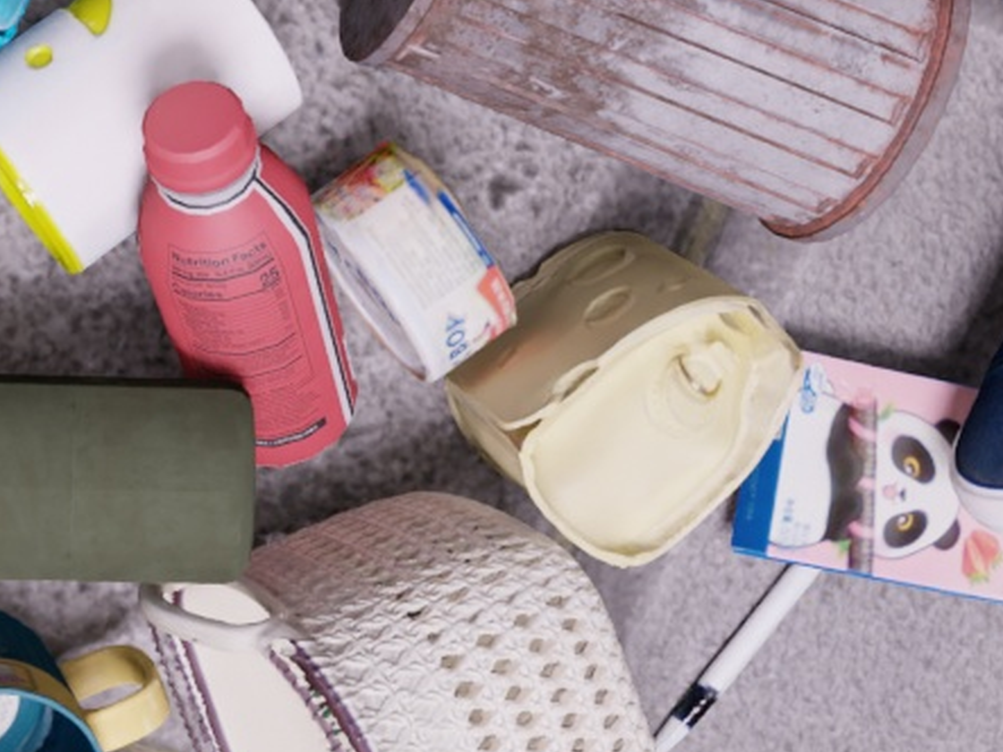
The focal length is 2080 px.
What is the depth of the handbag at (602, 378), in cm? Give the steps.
Edges: (757, 301), (543, 518)
True size ≈ 11.7 cm
Apparent size = √((757 − 543)² + (518 − 301)²) = 305 px
Distance from the camera = focal length × true size ÷ apparent size = 2080 × 11.7 ÷ 305 = 79.8 cm
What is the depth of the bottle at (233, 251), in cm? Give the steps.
Edges: (184, 81), (299, 463)
True size ≈ 14.1 cm
Apparent size = √((299 − 184)² + (463 − 81)²) = 399 px
Distance from the camera = focal length × true size ÷ apparent size = 2080 × 14.1 ÷ 399 = 73.5 cm
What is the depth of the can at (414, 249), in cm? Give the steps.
Edges: (345, 171), (476, 352)
True size ≈ 8.5 cm
Apparent size = √((476 − 345)² + (352 − 171)²) = 223 px
Distance from the camera = focal length × true size ÷ apparent size = 2080 × 8.5 ÷ 223 = 79.3 cm
